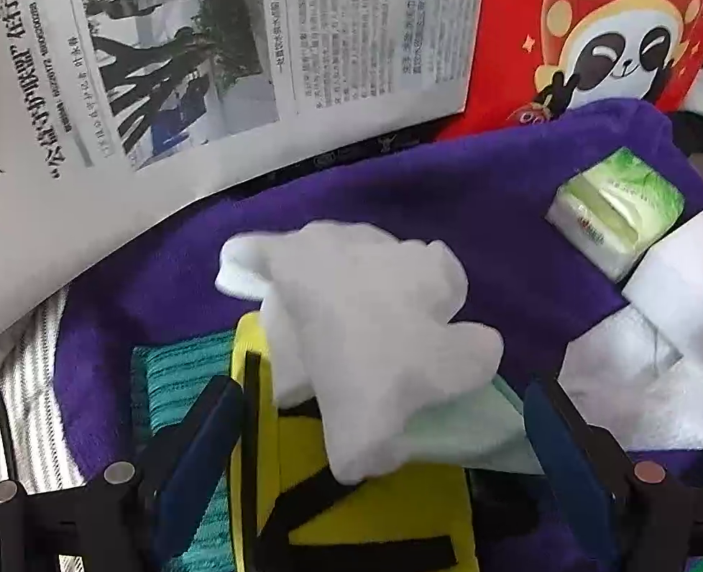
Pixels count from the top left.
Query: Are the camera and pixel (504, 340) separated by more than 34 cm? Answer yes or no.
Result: No
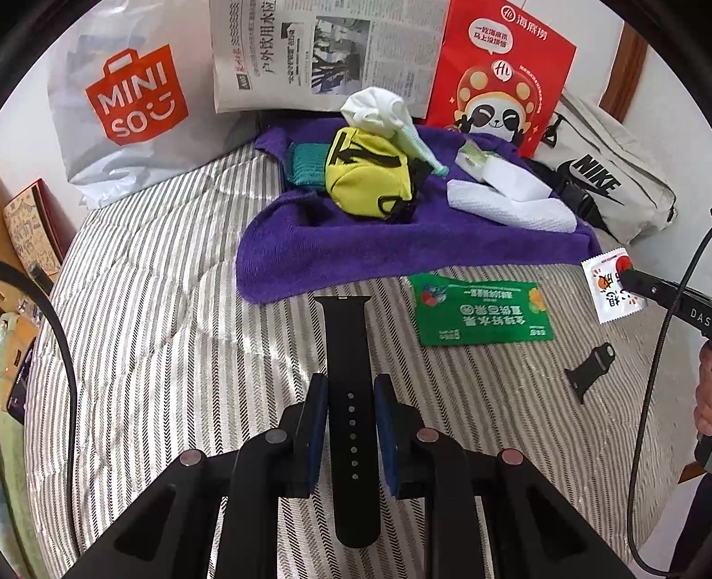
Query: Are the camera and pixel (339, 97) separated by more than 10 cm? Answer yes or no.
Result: Yes
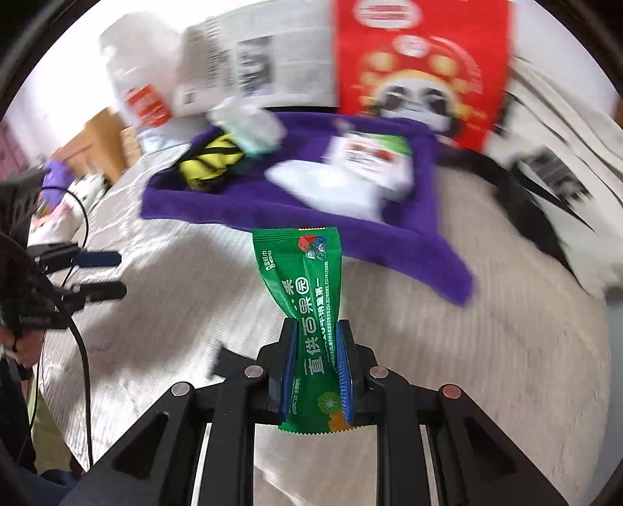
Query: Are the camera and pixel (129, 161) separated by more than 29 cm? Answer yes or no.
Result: Yes
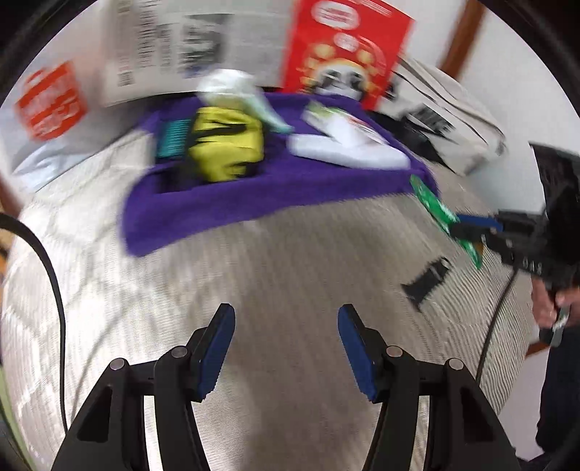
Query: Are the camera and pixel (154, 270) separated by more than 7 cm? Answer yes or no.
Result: Yes
